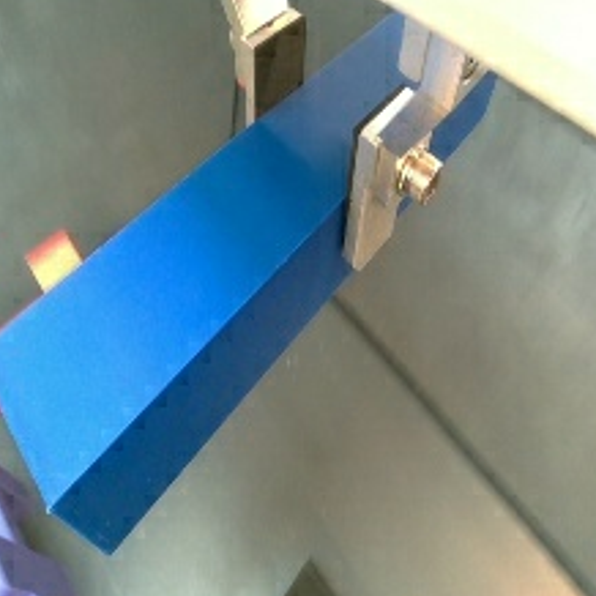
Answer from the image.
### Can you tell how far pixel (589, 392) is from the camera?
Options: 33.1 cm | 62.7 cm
33.1 cm

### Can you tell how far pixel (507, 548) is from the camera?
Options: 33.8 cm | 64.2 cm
33.8 cm

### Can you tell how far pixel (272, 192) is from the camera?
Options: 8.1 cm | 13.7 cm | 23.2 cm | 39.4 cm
13.7 cm

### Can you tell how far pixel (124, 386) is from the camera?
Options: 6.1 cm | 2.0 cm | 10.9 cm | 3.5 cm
10.9 cm

